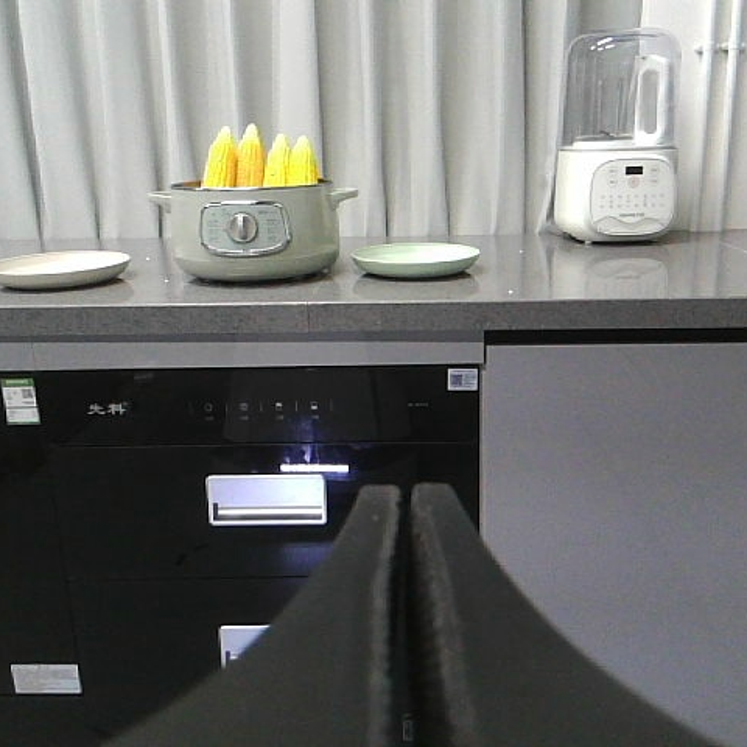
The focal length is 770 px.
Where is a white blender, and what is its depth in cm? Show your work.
Pixel: (618, 140)
Edges: (613, 242), (615, 32)
Size in the image = sqrt((615 - 613)^2 + (242 - 32)^2) = 210 px
Real size ≈ 37.9 cm
Depth = focal length * real size / size in the image = 770 * 37.9 / 210 = 139.0 cm
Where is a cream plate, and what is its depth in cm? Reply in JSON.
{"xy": [58, 270], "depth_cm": 116.7}
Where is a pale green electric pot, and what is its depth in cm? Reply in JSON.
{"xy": [245, 234], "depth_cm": 103.1}
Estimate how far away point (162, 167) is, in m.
1.578
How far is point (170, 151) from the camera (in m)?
1.542
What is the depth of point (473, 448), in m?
1.043
